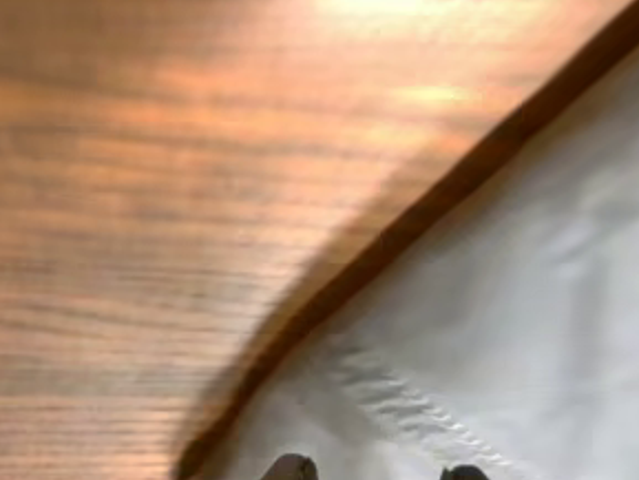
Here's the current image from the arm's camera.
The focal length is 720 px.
### What's the distance from my viewpoint to the surface at <598, 49>? [cm]
15.2 centimeters

### I need to know: is the surface at <564, 478> nearer the camera than the surface at <531, 27> is? (Y/N)
N

### What is the depth value of the surface at <553, 478>? [cm]
19.9 centimeters

### Pick the nearer of the surface at <281, 405> and the surface at <40, 96>.
the surface at <40, 96>

### How far is the surface at <531, 27> from the surface at <553, 478>? [cm]
12.6 centimeters

### Work out how far the surface at <533, 224> is from the camera's viewpoint. [cm]
16.5 centimeters

### How far would I have to move to get from the surface at <564, 478> to the surface at <598, 49> in a straight line? [cm]
12.0 centimeters

